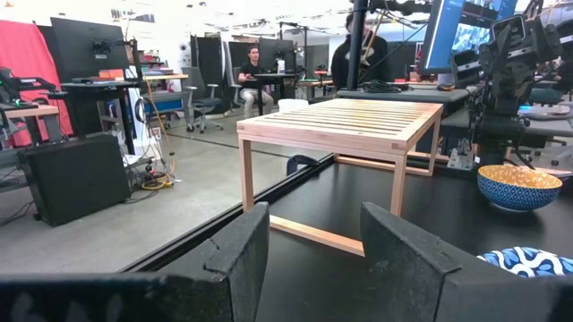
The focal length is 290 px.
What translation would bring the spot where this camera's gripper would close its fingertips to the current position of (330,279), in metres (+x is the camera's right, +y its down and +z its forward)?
(0.042, 0.124, 0.249)

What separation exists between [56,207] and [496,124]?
263.7cm

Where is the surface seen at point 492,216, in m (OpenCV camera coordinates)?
(0.351, 0.090, 0.495)

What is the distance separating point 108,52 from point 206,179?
1.533 meters

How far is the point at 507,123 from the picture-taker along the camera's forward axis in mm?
595

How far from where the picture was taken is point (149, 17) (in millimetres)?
4467

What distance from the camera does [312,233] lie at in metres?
0.443

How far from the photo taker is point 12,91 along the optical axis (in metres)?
2.240

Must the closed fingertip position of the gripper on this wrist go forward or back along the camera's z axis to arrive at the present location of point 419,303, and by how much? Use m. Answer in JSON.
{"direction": "back", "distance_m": 0.042}

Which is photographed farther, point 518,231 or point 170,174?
point 170,174

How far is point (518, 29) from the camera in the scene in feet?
1.617

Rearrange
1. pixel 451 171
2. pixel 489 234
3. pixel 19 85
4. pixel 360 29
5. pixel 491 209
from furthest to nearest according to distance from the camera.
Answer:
pixel 19 85, pixel 360 29, pixel 451 171, pixel 491 209, pixel 489 234

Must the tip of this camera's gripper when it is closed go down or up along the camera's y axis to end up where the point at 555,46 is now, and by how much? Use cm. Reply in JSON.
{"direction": "up", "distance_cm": 19.5}

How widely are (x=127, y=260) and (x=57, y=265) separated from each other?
1.341 ft

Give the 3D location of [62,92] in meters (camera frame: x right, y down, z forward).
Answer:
(-2.017, -0.636, 2.549)

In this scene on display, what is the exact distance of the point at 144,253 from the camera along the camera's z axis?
183.3 cm

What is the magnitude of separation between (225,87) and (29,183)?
314.7 cm

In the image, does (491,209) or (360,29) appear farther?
(360,29)

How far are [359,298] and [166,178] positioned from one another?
9.985 ft

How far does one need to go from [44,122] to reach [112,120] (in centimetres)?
123.8

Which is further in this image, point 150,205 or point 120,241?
point 150,205

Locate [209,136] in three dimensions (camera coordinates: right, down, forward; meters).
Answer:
(-1.323, -0.456, 4.796)

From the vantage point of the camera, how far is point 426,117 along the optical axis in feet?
1.524

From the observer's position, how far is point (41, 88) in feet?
7.749

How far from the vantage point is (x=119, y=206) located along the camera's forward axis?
2474 mm

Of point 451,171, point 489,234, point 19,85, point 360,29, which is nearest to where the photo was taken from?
point 489,234

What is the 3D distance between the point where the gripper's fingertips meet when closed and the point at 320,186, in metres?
0.530
